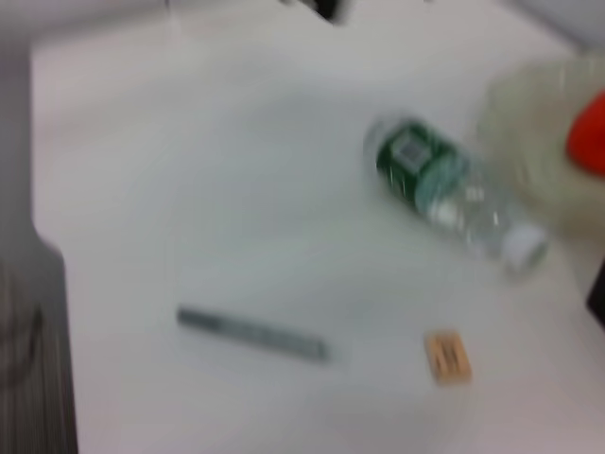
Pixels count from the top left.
Depth reading at point (112, 369)?
=> 40 centimeters
Depth reading at point (342, 68)?
=> 67 centimeters
Which one is closer to the lens, point (90, 91) or point (404, 224), in this image?
=> Point (404, 224)
In the actual world, point (312, 107) is how far from point (133, 302)?
=> 29 centimeters
Point (133, 302) — depth?
=> 44 centimeters
Between point (312, 107) and point (523, 364), which is further from where the shot was taken?
=> Point (312, 107)
